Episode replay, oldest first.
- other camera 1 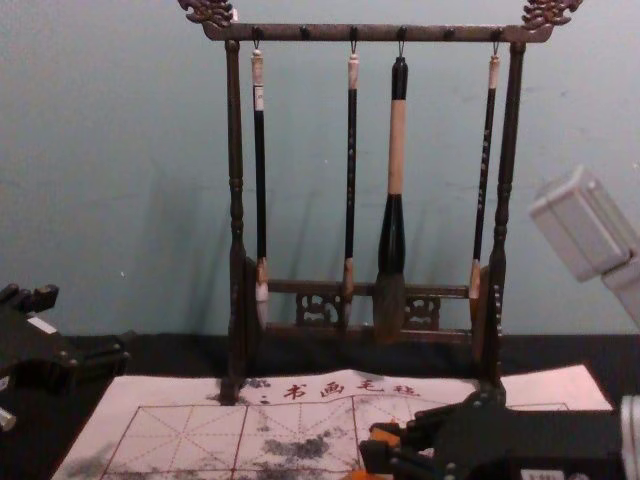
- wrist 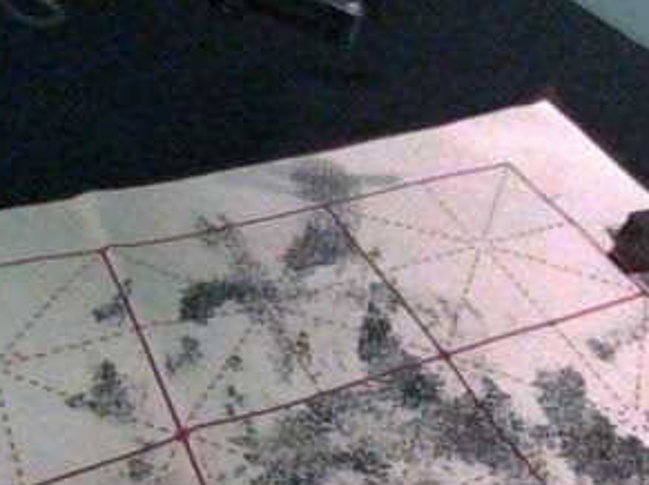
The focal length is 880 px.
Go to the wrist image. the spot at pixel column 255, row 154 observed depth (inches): 16.2
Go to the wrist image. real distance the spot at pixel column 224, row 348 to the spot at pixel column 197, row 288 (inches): 1.3
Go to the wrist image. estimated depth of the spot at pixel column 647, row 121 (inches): 18.2
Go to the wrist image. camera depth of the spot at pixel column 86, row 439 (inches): 11.0
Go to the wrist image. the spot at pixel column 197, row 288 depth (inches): 13.3
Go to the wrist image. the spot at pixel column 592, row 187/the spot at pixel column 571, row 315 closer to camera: spot at pixel column 571, row 315
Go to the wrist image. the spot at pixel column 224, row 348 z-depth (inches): 12.4
